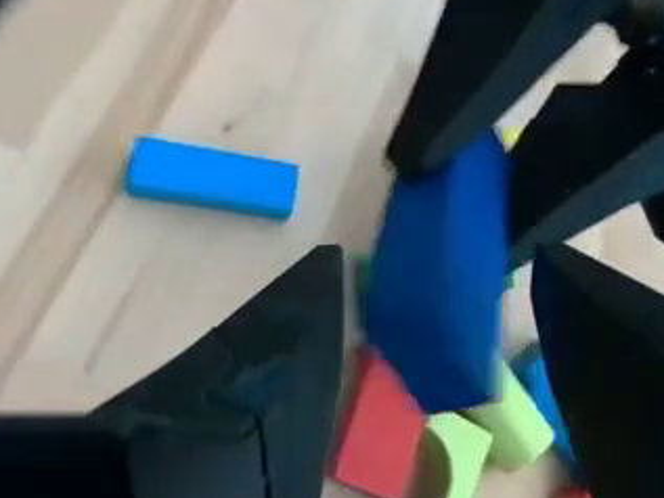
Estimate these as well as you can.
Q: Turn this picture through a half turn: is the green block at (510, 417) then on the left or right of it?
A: Left.
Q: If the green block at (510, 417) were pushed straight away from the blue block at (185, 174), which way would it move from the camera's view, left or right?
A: Right.
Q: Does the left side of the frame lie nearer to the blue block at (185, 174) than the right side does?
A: Yes.
